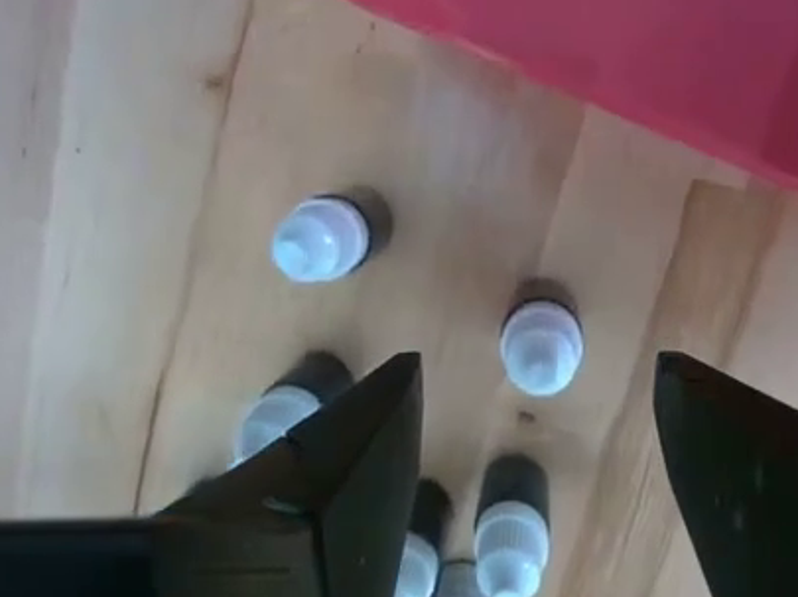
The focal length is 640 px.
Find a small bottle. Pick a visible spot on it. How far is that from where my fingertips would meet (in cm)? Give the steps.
Where the fingertips would meet: at (553, 388), depth ≈ 10.9 cm
Small bottle: at (515, 534), depth ≈ 14.7 cm
Forward = object depth - fingertip depth = 14.7 - 10.9 = 3.8 cm
Right of the fingertips ≈ -0.5 cm
Down from the fingertips ≈ 4.0 cm
Total distance = sqrt(forward^2 + right^2 + down^2) = sqrt(3.8^2 + (-0.5)^2 + 4.0^2) = 5.5 cm
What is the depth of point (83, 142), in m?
0.171
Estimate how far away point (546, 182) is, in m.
0.162
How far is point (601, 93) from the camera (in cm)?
15.6
